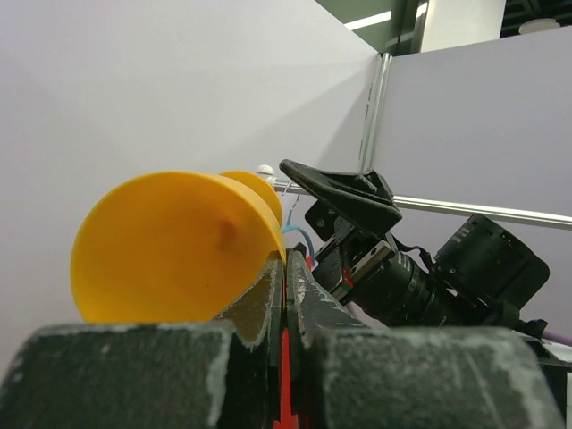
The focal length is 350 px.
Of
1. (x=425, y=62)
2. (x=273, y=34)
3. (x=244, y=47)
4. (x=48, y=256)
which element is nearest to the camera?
(x=48, y=256)

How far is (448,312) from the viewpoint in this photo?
0.271m

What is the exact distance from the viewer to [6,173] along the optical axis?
1.377ft

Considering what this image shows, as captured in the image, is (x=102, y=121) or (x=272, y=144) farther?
(x=272, y=144)

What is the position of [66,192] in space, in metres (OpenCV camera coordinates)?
(-0.302, -0.029, 0.464)

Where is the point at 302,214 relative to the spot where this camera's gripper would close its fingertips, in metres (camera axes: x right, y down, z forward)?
(0.027, -0.019, 0.640)

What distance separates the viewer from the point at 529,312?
648 mm

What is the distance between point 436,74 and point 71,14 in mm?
744

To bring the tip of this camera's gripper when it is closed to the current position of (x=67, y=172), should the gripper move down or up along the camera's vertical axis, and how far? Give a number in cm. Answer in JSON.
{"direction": "up", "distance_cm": 7.5}

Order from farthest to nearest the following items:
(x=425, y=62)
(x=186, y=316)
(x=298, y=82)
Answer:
1. (x=425, y=62)
2. (x=298, y=82)
3. (x=186, y=316)

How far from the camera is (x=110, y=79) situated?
0.479m

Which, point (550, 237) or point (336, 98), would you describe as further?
point (336, 98)

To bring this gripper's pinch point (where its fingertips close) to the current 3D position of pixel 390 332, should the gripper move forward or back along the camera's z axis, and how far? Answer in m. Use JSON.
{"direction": "back", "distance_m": 0.115}

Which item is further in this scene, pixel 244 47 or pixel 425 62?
pixel 425 62

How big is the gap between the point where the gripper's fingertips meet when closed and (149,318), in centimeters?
7.0

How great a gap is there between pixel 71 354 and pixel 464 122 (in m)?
0.882

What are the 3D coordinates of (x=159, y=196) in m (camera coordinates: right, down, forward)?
(-0.057, -0.008, 0.151)

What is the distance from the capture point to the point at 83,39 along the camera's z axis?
0.450 metres

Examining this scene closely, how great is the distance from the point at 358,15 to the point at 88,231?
2.878 m

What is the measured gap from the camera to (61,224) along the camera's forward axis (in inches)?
18.26

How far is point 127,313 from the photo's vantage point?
0.496ft

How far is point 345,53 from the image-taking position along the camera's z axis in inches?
32.17

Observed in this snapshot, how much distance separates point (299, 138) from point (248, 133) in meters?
0.137

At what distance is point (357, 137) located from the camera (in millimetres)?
898

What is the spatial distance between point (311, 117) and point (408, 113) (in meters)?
0.271

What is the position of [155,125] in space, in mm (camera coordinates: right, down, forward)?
(-208, -135, 532)

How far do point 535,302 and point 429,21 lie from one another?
3.224ft
